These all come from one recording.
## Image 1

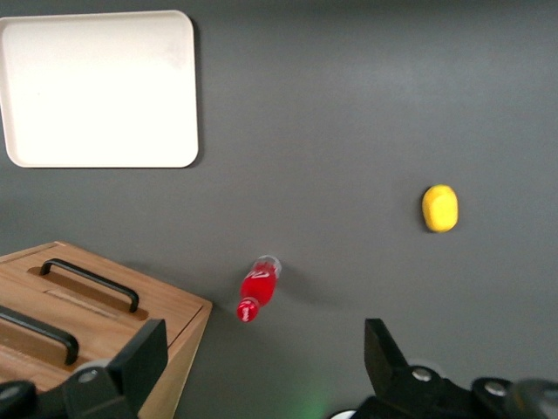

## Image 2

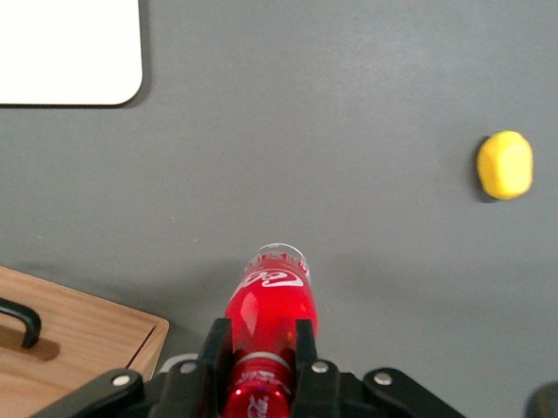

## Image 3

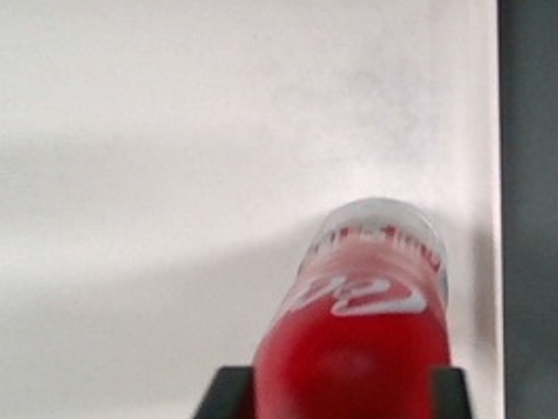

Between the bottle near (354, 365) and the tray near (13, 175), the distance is 0.198 m.
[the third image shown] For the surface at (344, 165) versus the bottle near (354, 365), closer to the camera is the bottle near (354, 365).
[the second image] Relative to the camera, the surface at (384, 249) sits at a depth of 0.463 m.
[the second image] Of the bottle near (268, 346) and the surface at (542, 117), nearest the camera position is the bottle near (268, 346).
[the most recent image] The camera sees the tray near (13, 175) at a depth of 0.321 m.
